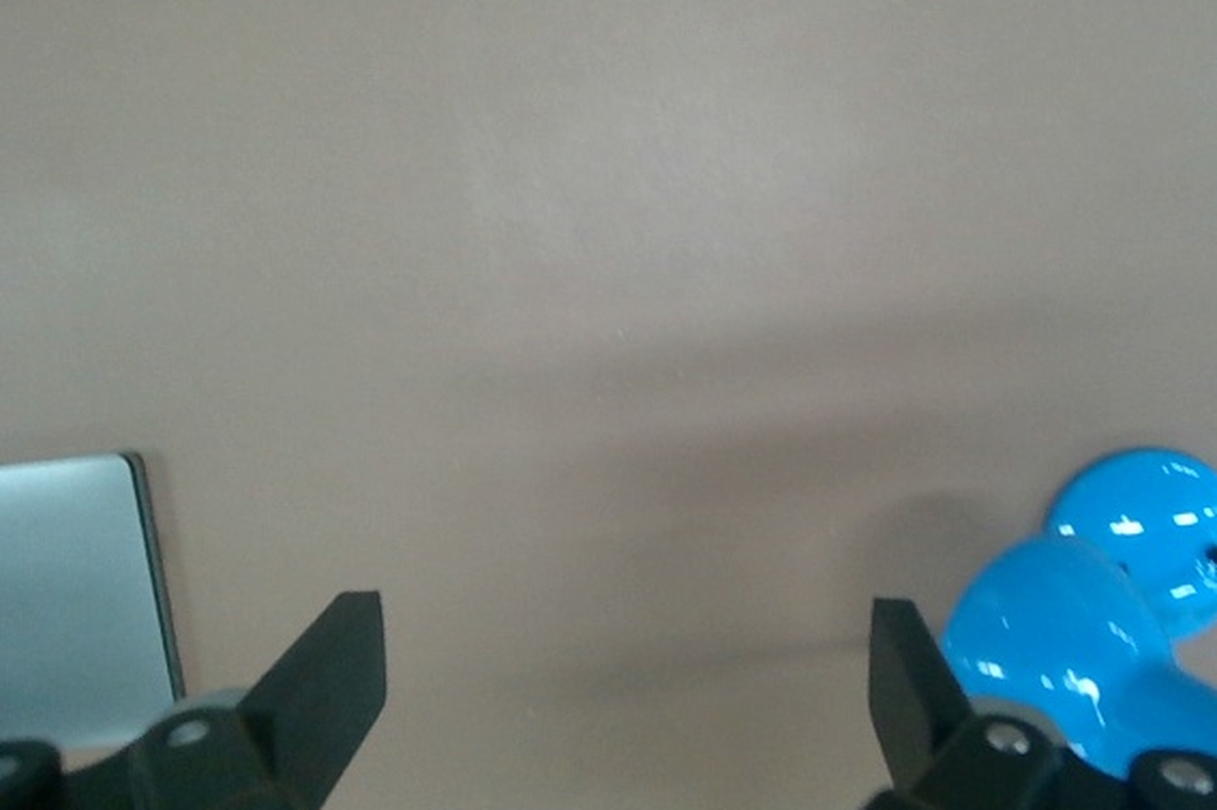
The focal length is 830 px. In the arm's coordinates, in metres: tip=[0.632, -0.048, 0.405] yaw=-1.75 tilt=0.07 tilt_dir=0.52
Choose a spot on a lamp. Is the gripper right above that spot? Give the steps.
Lamp: pixel (1115, 633)
Where the gripper would land: (696, 363)
Offset right in the image ≈ 0.179 m
Offset up in the image ≈ -0.087 m
Image right, in the arm's axes = (cos(yaw), sin(yaw)) = (cos(-1.75), sin(-1.75)) = (-0.178, -0.984)
Image up, in the arm's axes = (-sin(yaw), cos(yaw)) = (0.984, -0.178)
Move = offset right × image right + offset up × image up = 0.179 × (-0.178, -0.984) + (-0.087) × (0.984, -0.178) = (-0.117, -0.161) m
Goal = tip + move = (0.632, -0.048) + (-0.117, -0.161) = (0.515, -0.209) m
Length of the move = √((-0.117)² + (-0.161)²) = 0.199 m
Lined up (within 0.02 m)? 0.199 ≥ 0.02, so no
